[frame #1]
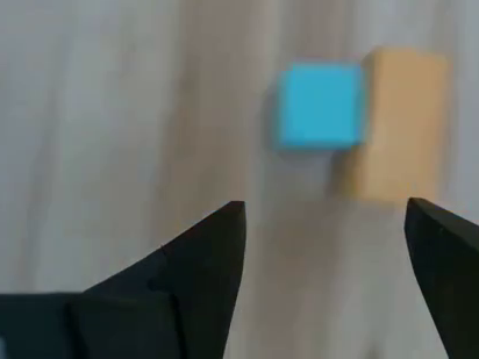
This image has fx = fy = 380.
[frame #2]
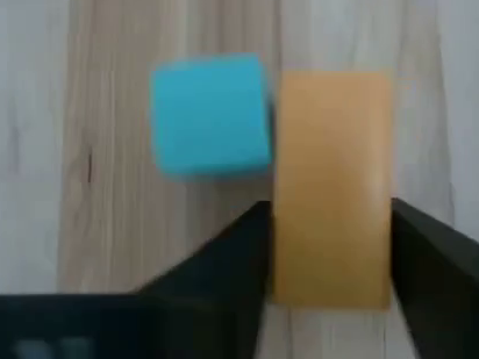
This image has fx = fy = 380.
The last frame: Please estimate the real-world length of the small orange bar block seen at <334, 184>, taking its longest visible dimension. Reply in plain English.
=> Probably 6 centimetres.
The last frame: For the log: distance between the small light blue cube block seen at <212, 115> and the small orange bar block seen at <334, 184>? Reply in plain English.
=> roughly 4 centimetres
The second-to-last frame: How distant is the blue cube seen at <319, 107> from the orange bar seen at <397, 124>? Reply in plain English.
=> About 3 centimetres.
